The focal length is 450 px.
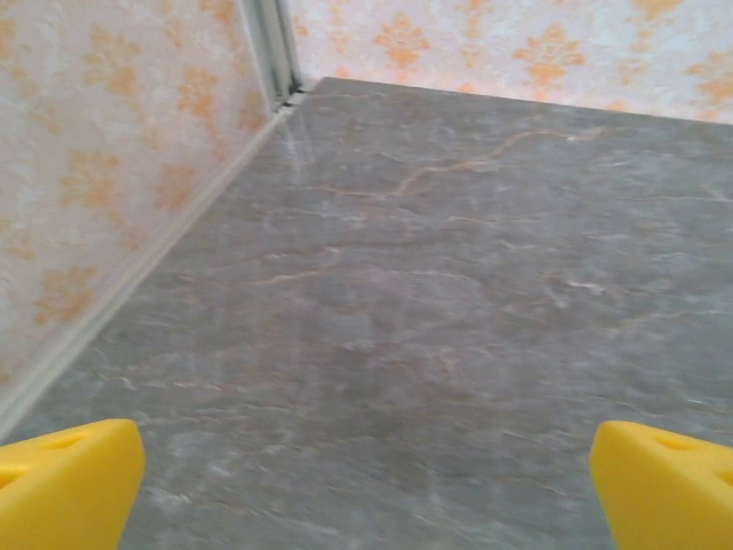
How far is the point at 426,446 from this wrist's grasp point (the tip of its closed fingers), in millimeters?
153

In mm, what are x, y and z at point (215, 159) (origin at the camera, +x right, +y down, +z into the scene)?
(-155, -124, 480)

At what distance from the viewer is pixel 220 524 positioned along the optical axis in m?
0.22

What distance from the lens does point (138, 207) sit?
402mm

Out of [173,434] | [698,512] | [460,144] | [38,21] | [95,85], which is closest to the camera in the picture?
[698,512]

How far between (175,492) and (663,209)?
366 mm

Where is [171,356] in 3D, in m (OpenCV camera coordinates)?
(-0.120, 0.051, 0.284)

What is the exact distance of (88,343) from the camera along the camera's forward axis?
29.6cm

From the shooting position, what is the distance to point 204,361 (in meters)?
0.28

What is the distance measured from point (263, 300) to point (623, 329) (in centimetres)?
22.5

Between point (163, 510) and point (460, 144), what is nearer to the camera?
point (163, 510)

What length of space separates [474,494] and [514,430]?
0.130 feet

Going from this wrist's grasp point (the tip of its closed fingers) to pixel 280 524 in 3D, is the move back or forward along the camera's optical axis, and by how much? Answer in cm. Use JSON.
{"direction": "forward", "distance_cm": 12.2}

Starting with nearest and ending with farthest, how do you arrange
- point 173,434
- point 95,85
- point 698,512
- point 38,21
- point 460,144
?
1. point 698,512
2. point 173,434
3. point 38,21
4. point 95,85
5. point 460,144

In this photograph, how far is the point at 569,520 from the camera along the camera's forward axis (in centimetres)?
20.5

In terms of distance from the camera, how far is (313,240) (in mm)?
338

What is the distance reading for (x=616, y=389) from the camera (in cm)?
24.3

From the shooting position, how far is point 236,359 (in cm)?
27.8

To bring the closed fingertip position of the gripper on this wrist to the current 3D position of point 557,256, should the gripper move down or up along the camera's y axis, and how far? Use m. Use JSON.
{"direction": "up", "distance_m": 0.048}

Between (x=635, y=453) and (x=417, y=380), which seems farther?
(x=417, y=380)

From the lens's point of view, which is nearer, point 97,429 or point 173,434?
point 97,429

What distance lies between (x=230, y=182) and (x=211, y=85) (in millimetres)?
125

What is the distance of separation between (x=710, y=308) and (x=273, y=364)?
0.872ft

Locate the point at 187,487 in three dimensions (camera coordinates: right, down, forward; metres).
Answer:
(-0.090, 0.109, 0.231)

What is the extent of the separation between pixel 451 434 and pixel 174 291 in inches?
8.29

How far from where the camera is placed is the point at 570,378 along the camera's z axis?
0.25 m

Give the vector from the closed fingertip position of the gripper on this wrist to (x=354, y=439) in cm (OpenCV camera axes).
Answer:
(-0.5, 5.2, 14.6)
